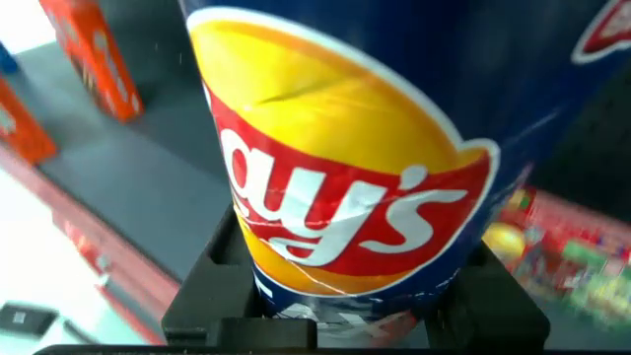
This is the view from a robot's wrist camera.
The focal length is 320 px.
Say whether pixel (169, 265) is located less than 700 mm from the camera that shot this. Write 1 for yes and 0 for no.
1
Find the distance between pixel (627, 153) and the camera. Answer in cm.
29.8 cm.
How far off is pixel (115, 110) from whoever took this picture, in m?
0.535 m.
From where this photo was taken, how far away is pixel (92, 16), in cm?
45.6 cm.
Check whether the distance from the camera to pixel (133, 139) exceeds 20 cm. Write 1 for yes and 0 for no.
1
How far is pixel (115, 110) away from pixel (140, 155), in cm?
10.4 cm.
